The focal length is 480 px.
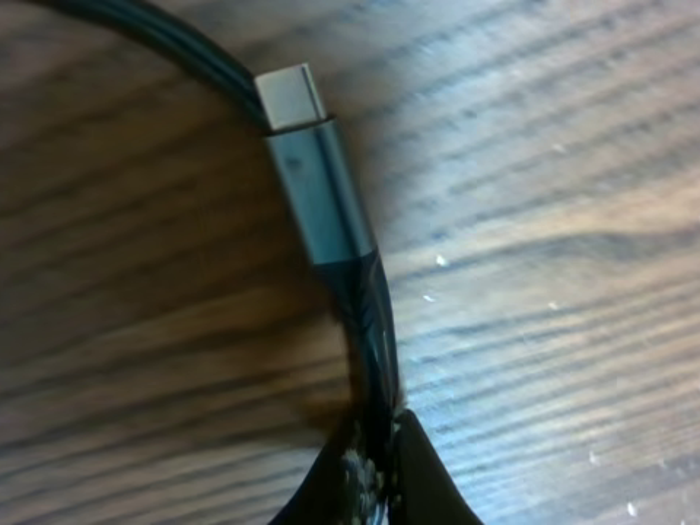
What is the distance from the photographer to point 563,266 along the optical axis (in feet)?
0.293

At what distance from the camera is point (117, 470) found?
0.093 m

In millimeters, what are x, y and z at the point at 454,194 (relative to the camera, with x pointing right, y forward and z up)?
(18, 83, 12)

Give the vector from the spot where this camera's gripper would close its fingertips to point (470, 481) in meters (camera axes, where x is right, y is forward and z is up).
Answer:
(0.021, 0.010, -0.016)

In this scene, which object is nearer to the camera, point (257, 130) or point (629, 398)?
point (257, 130)

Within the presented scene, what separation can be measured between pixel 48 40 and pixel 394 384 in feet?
0.258

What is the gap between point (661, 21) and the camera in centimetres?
7.6

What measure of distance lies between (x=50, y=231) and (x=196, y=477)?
5.3 cm

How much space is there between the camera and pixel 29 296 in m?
0.080

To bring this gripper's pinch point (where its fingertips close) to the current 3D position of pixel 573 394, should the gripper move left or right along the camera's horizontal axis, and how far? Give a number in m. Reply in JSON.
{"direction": "right", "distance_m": 0.043}

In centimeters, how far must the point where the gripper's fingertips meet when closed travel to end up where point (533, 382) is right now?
3.4

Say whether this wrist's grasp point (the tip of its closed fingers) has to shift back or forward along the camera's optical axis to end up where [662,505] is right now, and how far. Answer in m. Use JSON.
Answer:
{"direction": "forward", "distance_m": 0.020}

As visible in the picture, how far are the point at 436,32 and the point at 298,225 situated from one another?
0.038 m

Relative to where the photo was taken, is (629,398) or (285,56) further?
(629,398)

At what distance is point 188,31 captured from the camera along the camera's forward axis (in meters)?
0.070

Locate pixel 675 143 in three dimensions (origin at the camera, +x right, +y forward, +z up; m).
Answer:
(0.061, 0.084, 0.022)

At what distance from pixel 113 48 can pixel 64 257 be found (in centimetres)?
3.3

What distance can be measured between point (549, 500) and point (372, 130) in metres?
0.096

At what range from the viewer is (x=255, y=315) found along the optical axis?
0.086 meters

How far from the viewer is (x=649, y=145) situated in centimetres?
8.3

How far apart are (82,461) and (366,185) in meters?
0.074

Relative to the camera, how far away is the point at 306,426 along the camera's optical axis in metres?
0.095

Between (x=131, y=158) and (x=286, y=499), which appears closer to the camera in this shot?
(x=131, y=158)

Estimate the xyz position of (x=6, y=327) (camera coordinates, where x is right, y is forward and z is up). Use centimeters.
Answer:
(-5.6, 8.2, -1.1)

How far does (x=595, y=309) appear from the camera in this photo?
94 mm
